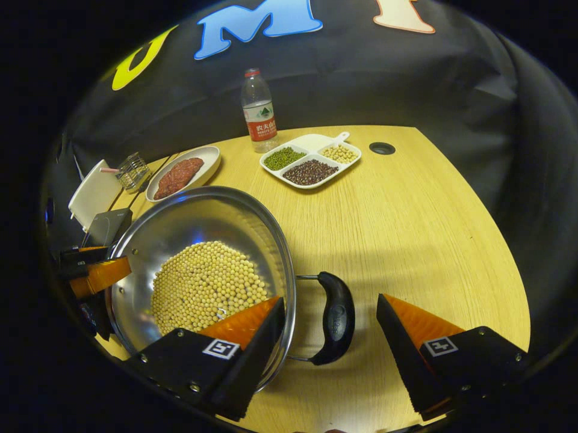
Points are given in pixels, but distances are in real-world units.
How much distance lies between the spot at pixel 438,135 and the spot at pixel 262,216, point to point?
548 millimeters
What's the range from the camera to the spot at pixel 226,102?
437 millimeters
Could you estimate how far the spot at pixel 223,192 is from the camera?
214 millimeters
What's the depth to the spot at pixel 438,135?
379 millimeters
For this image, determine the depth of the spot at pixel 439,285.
138 millimeters
